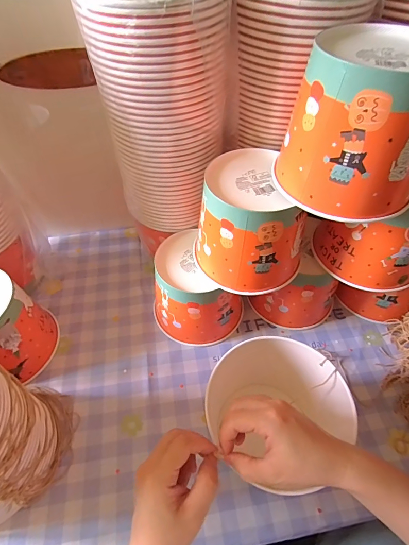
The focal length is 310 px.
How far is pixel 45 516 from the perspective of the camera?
39.8cm

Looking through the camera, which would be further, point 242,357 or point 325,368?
point 242,357

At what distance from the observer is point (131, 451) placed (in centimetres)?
44.0

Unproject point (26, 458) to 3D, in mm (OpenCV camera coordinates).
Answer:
(-211, 221, 373)

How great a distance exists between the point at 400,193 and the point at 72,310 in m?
0.545

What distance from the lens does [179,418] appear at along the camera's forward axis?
470 millimetres

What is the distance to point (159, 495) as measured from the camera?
263 millimetres

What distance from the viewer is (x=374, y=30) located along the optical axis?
325 millimetres

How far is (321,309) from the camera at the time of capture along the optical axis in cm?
54.8

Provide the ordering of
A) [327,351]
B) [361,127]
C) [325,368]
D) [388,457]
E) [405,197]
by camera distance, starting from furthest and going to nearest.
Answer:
1. [327,351]
2. [388,457]
3. [325,368]
4. [405,197]
5. [361,127]

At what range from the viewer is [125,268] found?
2.135ft

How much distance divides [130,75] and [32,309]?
0.364 meters

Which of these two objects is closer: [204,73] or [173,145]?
[204,73]

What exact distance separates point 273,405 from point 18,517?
36.7 centimetres

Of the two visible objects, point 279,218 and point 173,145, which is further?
point 173,145

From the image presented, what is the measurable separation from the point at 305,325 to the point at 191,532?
0.371 meters

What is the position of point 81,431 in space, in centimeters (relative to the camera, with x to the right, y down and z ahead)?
(-18.0, 23.2, 45.9)

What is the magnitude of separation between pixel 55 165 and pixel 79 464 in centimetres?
52.6

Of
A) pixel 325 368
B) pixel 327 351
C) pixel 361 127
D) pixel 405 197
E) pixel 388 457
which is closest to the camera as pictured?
pixel 361 127

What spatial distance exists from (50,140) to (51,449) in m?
0.532

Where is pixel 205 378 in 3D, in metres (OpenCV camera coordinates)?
(0.002, 0.171, 0.510)

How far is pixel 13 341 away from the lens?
455mm

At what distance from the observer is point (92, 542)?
38.3cm
